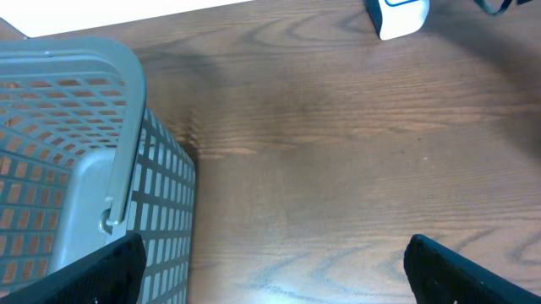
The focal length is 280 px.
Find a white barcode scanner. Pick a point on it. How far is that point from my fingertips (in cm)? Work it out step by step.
Where the fingertips would meet: pixel (269, 249), depth ≈ 9.5 cm
White barcode scanner: pixel (397, 15), depth ≈ 49.4 cm
Forward = object depth - fingertip depth = 49.4 - 9.5 = 39.9 cm
Right of the fingertips ≈ 22.8 cm
Down from the fingertips ≈ -28.2 cm
Distance = √(forward² + right² + down²) = √(39.9² + 22.8² + (-28.2)²) = 53.9 cm
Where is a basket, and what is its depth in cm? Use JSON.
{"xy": [98, 170], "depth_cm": 50.0}
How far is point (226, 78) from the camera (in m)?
0.555
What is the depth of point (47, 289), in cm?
6.2
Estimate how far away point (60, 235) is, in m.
0.463
